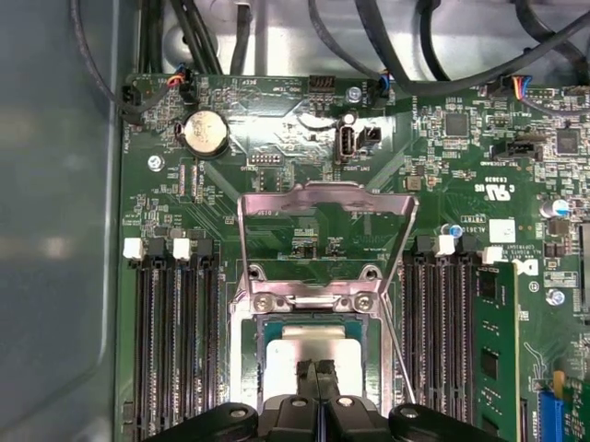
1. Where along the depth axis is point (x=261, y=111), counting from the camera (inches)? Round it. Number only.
7
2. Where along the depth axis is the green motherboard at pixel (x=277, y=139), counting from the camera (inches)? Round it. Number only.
7
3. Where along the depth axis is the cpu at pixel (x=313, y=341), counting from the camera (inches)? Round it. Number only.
6
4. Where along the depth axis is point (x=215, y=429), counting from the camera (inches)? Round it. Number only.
4
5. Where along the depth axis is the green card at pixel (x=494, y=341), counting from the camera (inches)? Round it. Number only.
6
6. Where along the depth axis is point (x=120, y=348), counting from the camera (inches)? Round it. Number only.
7
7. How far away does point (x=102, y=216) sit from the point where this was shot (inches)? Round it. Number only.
6
